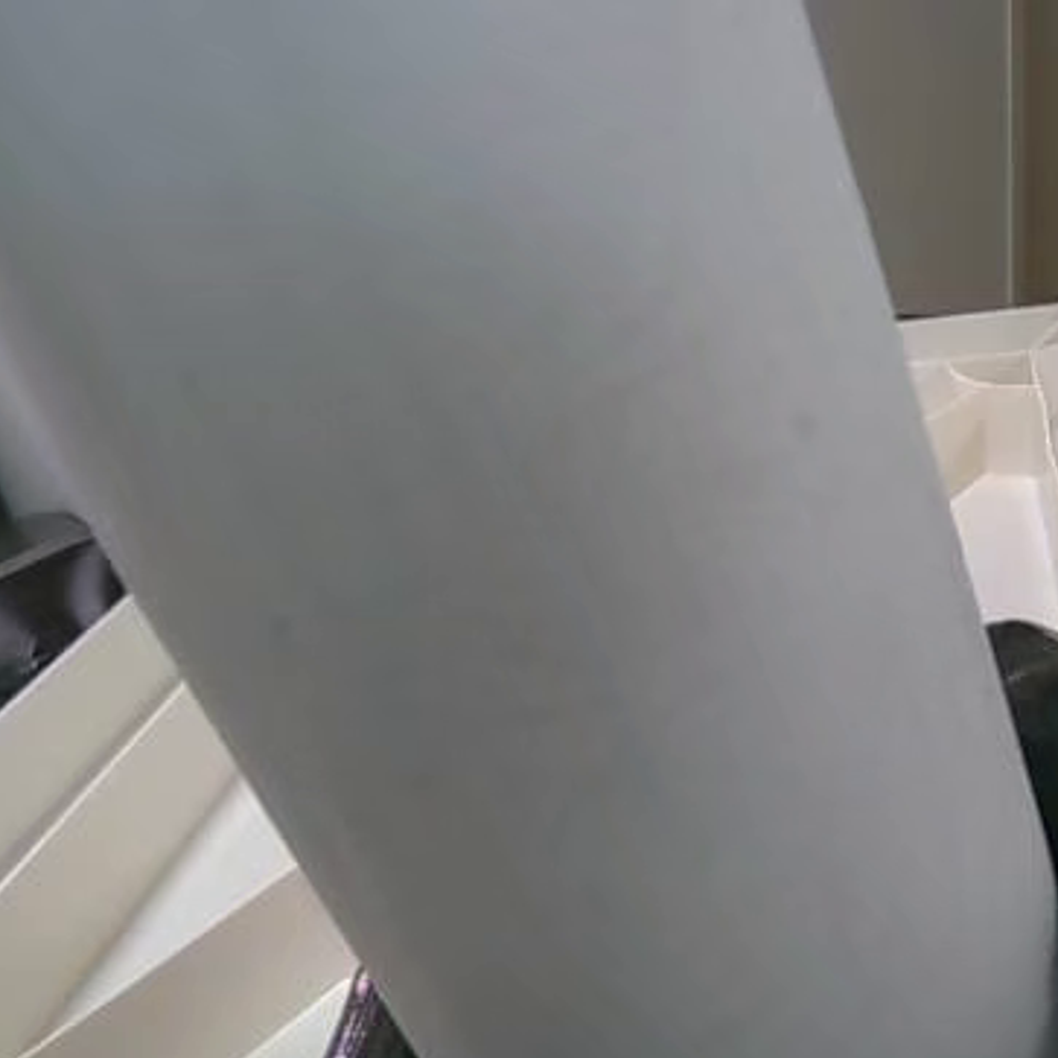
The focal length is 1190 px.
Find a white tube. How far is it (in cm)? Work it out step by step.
Position in the image: (453, 336)
Endpoints: (239, 759), (901, 373)
Size in the image = √((901 − 239)² + (759 − 373)²) = 766 px
Actual size ≈ 3.8 cm
Depth = focal length × actual size / size in the image = 1190 × 3.8 / 766 = 5.9 cm
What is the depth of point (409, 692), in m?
0.055
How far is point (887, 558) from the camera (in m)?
0.057
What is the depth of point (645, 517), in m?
0.054
